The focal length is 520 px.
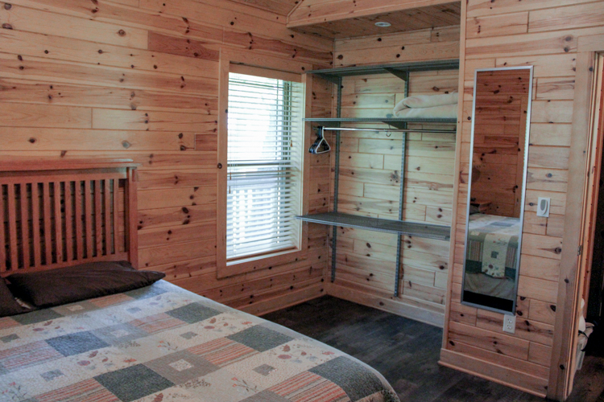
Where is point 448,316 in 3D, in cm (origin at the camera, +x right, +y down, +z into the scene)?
(95, 75, 338)

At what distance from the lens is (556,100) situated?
2.86 metres

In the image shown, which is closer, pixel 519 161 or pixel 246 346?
pixel 246 346

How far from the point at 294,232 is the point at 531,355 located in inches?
84.2

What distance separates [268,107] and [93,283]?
2.10 meters

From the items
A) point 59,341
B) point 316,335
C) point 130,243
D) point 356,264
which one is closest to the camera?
point 59,341

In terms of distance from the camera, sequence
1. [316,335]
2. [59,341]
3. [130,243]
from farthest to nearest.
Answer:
[316,335] > [130,243] > [59,341]

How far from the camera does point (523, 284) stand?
305 centimetres

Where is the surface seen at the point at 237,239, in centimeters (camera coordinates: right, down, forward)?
(-50, 30, 403)

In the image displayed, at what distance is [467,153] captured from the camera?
3.20m

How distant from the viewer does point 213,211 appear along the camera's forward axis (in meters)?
3.76

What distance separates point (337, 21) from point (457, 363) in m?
2.56

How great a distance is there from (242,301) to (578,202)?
8.13 feet

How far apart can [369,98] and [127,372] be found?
3212 millimetres

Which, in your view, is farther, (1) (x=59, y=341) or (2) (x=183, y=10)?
(2) (x=183, y=10)

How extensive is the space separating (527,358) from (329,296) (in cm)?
202

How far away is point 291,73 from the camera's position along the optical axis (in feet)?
14.0

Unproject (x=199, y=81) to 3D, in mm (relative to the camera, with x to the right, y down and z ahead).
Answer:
(-708, -824, 3564)

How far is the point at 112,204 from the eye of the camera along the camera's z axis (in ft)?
10.3

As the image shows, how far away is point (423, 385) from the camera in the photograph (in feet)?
10.1

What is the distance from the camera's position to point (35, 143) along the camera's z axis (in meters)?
2.79

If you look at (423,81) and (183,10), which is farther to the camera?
(423,81)

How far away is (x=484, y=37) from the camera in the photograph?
10.1 feet
